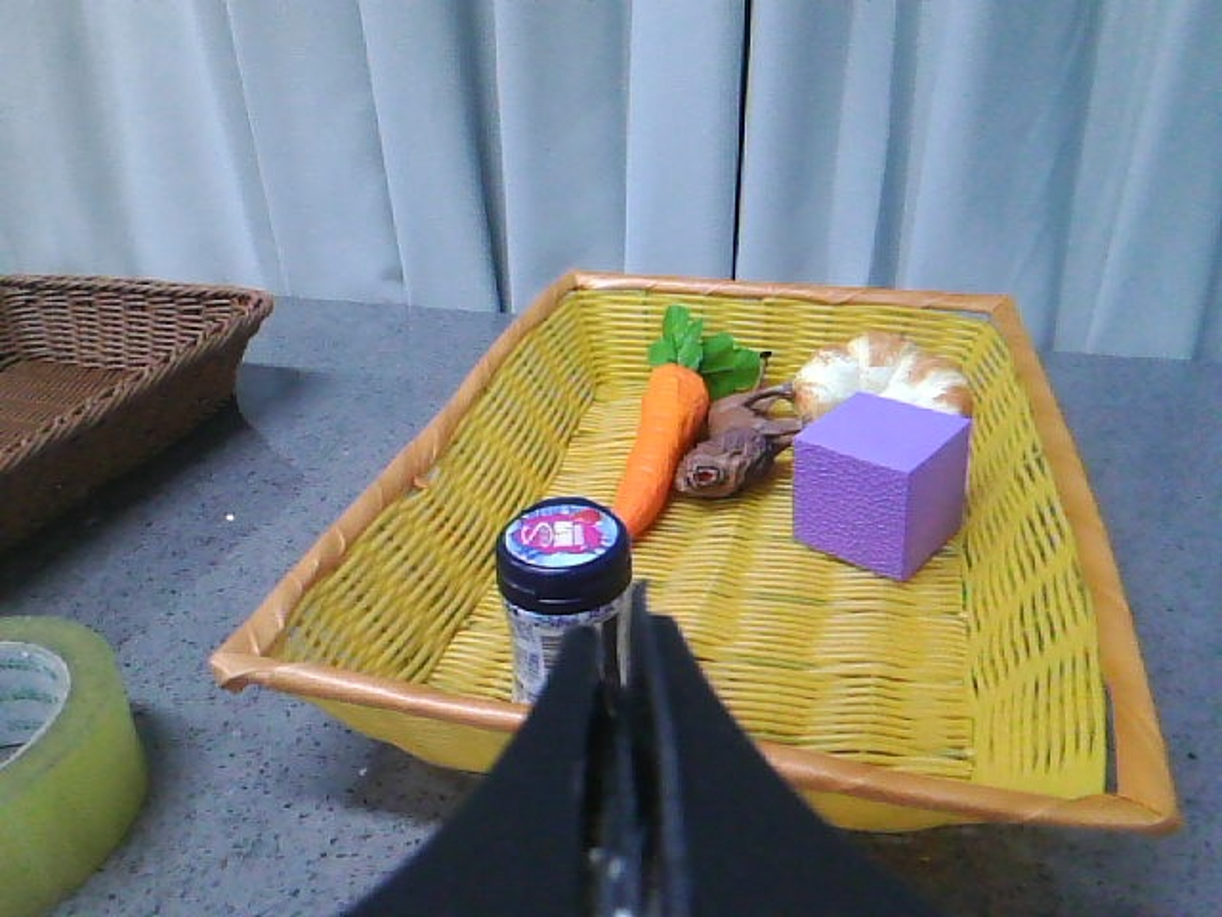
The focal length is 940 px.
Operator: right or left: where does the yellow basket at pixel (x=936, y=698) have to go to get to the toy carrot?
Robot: left
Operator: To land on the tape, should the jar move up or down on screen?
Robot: down
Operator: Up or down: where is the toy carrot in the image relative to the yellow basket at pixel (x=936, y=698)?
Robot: up
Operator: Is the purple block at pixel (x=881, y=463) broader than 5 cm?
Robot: yes
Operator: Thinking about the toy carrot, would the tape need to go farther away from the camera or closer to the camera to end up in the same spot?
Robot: farther
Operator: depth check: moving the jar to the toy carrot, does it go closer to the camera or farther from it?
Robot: farther
